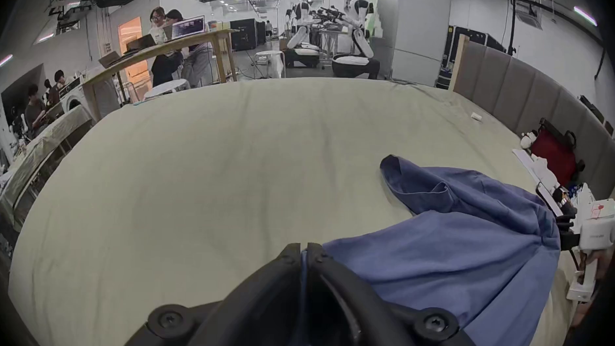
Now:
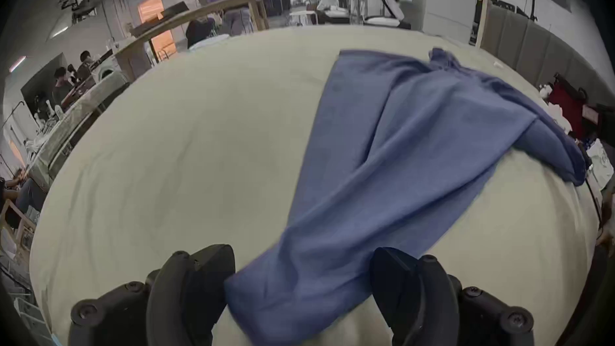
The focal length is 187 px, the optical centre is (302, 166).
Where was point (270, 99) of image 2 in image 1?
[157, 272]
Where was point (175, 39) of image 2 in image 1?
[150, 67]
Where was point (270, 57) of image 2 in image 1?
[184, 159]
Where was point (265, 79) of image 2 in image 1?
[161, 220]
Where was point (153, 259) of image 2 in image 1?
out of view
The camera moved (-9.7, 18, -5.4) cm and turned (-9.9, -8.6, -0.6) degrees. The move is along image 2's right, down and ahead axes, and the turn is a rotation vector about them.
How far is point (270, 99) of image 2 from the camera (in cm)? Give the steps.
In image 1: (157, 272)
Lens distortion: too large to triangulate
Depth ≈ 24.1 cm
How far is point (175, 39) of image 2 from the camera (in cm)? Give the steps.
In image 1: (150, 67)
Lens distortion: too large to triangulate
Depth ≈ 438.9 cm
